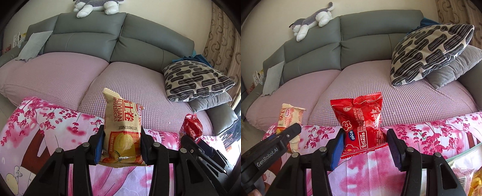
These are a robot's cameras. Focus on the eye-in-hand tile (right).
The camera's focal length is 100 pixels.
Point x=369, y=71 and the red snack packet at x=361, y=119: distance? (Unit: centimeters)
The distance is about 43.2 cm.
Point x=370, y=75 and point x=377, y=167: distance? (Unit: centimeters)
The distance is about 37.9 cm.
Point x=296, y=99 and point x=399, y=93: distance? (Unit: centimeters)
The distance is about 52.4 cm.
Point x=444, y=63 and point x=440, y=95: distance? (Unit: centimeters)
The distance is about 11.7 cm.
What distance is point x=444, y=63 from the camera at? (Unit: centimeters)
The depth is 23.2 cm.
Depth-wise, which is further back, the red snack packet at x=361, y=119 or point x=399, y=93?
Point x=399, y=93, by depth.
